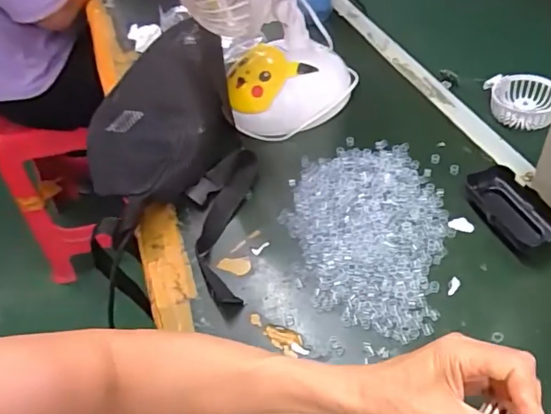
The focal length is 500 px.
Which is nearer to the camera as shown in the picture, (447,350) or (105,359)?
(447,350)

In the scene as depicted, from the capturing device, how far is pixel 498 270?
0.45m

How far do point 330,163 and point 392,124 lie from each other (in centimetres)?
10.5

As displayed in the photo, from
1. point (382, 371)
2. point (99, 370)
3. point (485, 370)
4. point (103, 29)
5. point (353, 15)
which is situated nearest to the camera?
point (485, 370)

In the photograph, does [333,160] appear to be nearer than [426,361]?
No

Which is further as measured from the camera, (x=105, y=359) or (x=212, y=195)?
(x=212, y=195)

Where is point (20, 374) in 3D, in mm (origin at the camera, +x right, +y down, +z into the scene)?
(-169, 113, 350)

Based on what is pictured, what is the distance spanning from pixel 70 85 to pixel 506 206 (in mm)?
1016

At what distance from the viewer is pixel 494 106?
0.64m

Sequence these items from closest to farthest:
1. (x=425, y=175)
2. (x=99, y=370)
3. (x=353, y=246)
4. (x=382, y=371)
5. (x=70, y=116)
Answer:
(x=382, y=371), (x=99, y=370), (x=353, y=246), (x=425, y=175), (x=70, y=116)

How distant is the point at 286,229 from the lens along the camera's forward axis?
0.53m

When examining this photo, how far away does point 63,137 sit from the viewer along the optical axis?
1.23m

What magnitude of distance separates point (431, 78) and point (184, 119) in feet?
1.16

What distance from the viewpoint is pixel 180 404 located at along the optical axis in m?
0.36

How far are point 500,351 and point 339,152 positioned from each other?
35.9 centimetres

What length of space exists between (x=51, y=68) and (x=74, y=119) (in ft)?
0.42

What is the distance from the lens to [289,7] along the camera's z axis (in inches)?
24.13

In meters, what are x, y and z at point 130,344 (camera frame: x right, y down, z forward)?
(-0.108, 0.105, 0.386)

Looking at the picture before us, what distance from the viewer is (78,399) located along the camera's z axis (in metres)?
0.37

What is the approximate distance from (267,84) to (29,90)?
72.0cm

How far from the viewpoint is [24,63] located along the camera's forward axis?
43.19 inches

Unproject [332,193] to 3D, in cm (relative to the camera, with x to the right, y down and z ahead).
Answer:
(6.4, -1.5, 54.4)

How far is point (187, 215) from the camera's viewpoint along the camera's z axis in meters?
0.57
